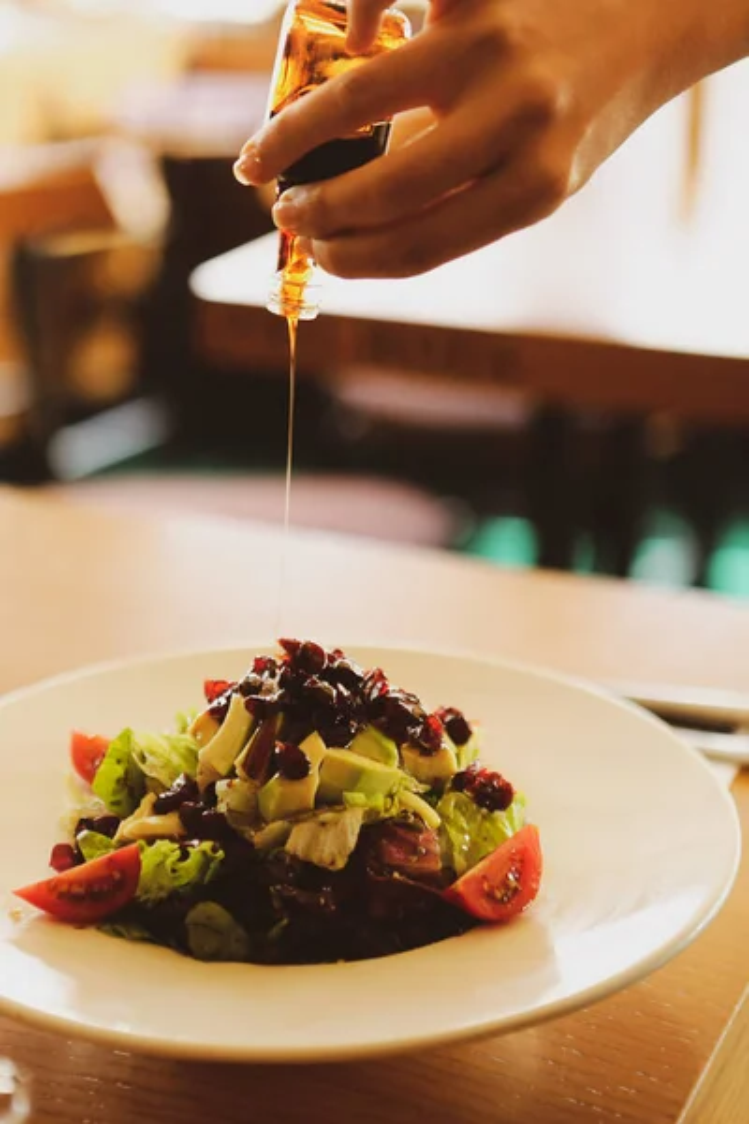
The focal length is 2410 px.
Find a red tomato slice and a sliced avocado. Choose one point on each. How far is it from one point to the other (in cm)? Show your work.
Red tomato slice: pixel (88, 888), depth ≈ 81.8 cm
Sliced avocado: pixel (225, 744), depth ≈ 86.7 cm
Difference across the image ≈ 6.3 cm
Depth difference = 86.7 - 81.8 = 4.9 cm
Distance = sqrt(difference across the image^2 + depth difference^2) = sqrt(6.3^2 + 4.9^2) = 8.0 cm
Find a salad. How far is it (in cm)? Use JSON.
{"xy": [294, 823], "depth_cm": 83.7}
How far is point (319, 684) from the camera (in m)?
0.868
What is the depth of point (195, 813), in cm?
84.8
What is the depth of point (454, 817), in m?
0.870
